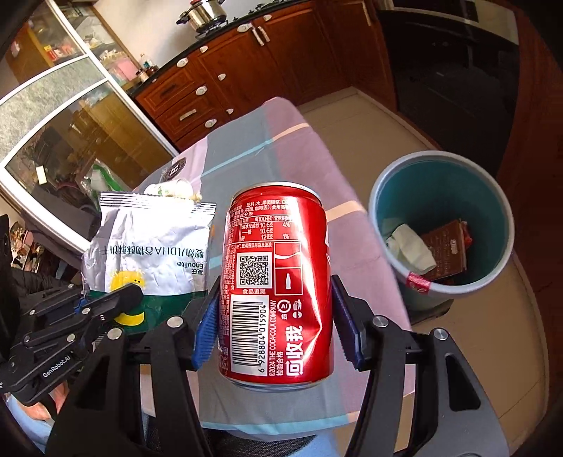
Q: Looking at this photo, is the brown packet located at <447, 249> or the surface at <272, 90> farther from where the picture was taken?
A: The surface at <272, 90>
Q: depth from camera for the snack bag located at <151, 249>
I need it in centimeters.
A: 14.1 centimetres
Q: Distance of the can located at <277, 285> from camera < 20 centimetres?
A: Yes
